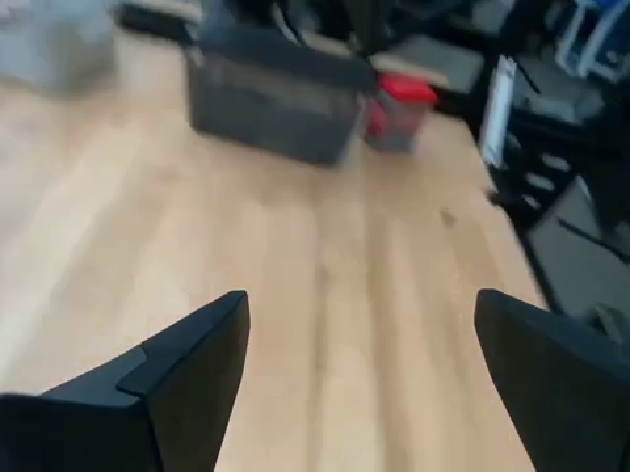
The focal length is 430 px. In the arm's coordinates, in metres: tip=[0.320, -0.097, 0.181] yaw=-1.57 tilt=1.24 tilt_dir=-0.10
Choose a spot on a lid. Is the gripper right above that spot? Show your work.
Lid: at (403, 87)
Spot straight below the gripper: below the picture
Offset right in the picture ≈ 0.113 m
Offset up in the picture ≈ 0.429 m
Picture right, in the arm's axes = (cos(yaw), sin(yaw)) = (cos(-1.57), sin(-1.57)) = (0.001, -1.000)
Picture up, in the arm's axes = (-sin(yaw), cos(yaw)) = (1.000, 0.001)
Move = offset right × picture right + offset up × picture up = 0.113 × (0.001, -1.000) + 0.429 × (1.000, 0.001) = (0.429, -0.113) m
New position = tip + move = (0.320, -0.097) + (0.429, -0.113) = (0.749, -0.210) m
Length of the move = √(0.429² + (-0.113)²) = 0.444 m
Lined up (within 0.02 m)? 0.444 ≥ 0.02, so no
